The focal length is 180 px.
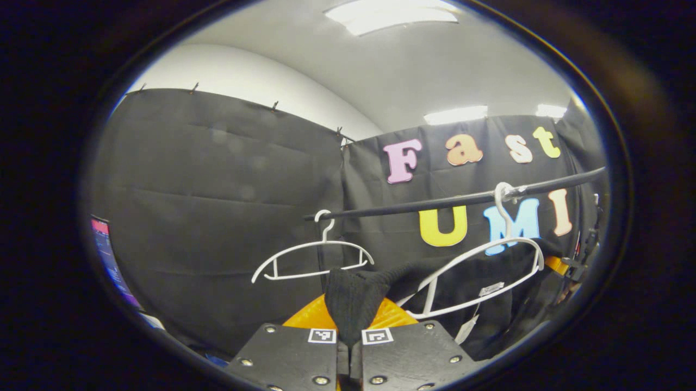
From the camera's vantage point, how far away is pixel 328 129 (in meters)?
1.532

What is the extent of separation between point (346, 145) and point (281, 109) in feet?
2.313

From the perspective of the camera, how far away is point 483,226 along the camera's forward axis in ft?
2.228

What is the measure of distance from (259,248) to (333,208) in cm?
63.7

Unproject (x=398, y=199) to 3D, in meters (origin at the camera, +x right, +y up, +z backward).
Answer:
(0.340, -0.016, -1.129)

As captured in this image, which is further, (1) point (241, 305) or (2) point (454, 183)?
(2) point (454, 183)

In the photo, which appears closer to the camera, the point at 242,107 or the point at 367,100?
the point at 242,107

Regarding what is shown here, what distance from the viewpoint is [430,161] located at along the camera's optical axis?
1042 mm

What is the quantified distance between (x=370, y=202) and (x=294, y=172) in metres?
0.583

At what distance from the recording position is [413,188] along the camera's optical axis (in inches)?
42.55

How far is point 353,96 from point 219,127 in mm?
2301

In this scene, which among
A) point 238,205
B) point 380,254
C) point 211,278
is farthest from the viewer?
point 380,254

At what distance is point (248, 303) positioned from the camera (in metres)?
0.606

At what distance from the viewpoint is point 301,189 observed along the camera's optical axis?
1.085m

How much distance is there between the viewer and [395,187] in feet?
3.832

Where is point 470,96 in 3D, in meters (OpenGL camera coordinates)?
(1.849, 1.718, -1.667)

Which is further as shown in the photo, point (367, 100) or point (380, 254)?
point (367, 100)

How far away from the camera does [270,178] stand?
934 mm

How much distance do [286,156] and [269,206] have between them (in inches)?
16.09

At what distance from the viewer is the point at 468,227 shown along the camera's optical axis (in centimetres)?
73.0

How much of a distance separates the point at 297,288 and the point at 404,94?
297.4cm

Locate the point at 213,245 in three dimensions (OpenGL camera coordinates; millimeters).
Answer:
(-607, -247, -587)

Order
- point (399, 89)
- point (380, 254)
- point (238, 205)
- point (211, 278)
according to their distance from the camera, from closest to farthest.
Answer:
1. point (211, 278)
2. point (238, 205)
3. point (380, 254)
4. point (399, 89)
